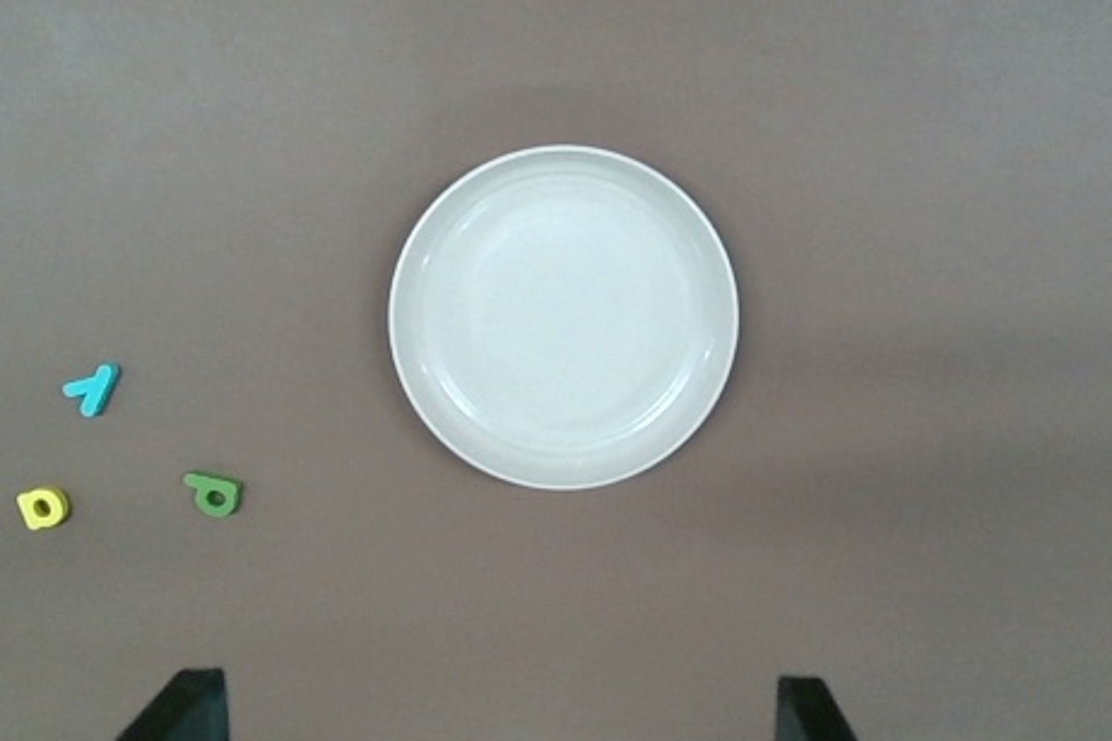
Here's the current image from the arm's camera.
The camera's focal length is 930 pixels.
Measured across, the beige plate comes to 20 centimetres.
Measured from the camera, the beige plate is 55 centimetres away.
